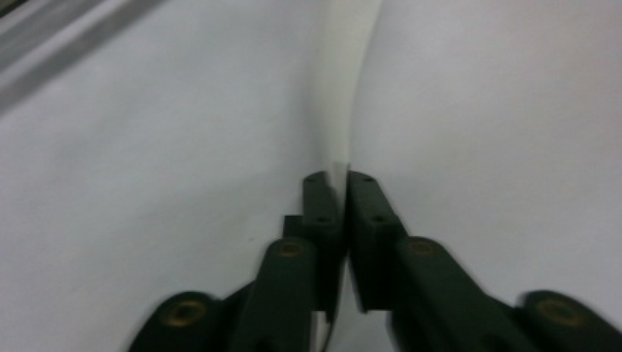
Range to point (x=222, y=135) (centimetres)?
Roughly 10.9 centimetres.
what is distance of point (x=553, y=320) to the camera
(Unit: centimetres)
It's 5.1 centimetres away.
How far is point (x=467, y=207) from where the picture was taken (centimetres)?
Roughly 11.4 centimetres from the viewpoint.
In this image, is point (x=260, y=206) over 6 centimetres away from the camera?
yes
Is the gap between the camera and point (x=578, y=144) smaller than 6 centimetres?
no
